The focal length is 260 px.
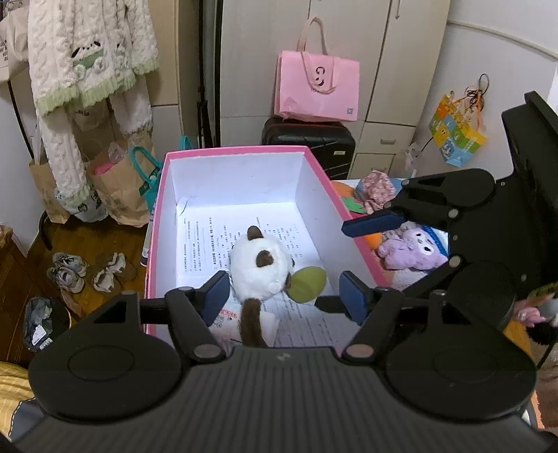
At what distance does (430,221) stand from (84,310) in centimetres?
123.0

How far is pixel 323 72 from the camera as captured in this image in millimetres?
879

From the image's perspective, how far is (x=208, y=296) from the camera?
119 millimetres

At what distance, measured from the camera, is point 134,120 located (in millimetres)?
946

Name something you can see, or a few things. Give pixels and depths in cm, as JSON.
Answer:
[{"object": "plush cat", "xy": [259, 267], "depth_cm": 26.9}, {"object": "green egg-shaped sponge", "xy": [308, 281], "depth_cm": 30.5}, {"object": "purple plush", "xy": [411, 249], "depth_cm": 35.6}, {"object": "pink box", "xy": [334, 199], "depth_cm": 30.7}]

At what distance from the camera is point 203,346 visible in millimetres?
61

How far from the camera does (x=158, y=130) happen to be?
43.90 inches

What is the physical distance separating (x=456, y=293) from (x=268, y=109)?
3.486 ft

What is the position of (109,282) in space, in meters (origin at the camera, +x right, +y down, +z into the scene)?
(-0.727, 0.284, 0.897)

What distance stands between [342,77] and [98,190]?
3.490 ft

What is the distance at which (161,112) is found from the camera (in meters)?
1.057

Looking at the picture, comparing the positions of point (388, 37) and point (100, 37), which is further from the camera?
point (388, 37)

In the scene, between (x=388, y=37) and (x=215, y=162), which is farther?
(x=388, y=37)

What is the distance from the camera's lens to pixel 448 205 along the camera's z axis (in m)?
0.159

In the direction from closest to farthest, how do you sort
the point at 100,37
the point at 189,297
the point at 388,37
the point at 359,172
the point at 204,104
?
the point at 189,297 < the point at 100,37 < the point at 388,37 < the point at 204,104 < the point at 359,172

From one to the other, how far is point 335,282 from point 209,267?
166 millimetres

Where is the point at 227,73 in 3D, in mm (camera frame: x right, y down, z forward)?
(-213, -555, 897)

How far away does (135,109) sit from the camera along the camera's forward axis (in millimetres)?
922
